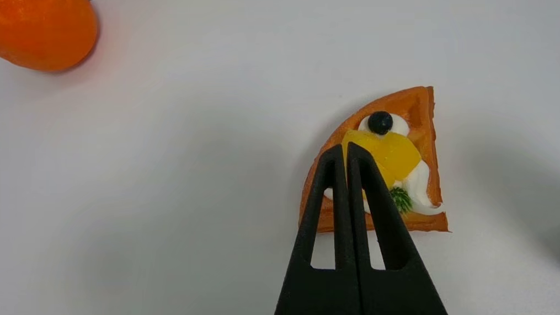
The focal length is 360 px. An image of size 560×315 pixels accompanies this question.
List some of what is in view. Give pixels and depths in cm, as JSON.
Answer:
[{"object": "triangle bread", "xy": [396, 165], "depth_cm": 18.8}]

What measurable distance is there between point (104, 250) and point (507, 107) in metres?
0.305

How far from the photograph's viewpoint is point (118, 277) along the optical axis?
0.877ft

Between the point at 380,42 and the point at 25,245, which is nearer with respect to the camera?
the point at 380,42

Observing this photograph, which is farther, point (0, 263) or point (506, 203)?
point (0, 263)

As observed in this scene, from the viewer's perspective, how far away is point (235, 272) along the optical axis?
245mm

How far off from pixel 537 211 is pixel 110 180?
0.998 feet

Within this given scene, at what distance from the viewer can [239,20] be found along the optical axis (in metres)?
0.300

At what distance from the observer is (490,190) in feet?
0.707

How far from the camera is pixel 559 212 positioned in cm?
20.1

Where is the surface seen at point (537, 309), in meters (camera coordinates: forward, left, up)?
(0.192, -0.150, -0.089)

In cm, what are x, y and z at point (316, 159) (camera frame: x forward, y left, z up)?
(23.5, -2.5, -0.1)

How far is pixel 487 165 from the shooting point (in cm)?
21.9

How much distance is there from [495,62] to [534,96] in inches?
1.35

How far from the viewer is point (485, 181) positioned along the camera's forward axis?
217 mm

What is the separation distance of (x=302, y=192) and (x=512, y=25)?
189 mm

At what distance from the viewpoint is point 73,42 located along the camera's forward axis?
27.9 cm

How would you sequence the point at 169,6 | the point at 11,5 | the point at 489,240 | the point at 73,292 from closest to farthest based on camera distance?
the point at 489,240 < the point at 11,5 < the point at 73,292 < the point at 169,6
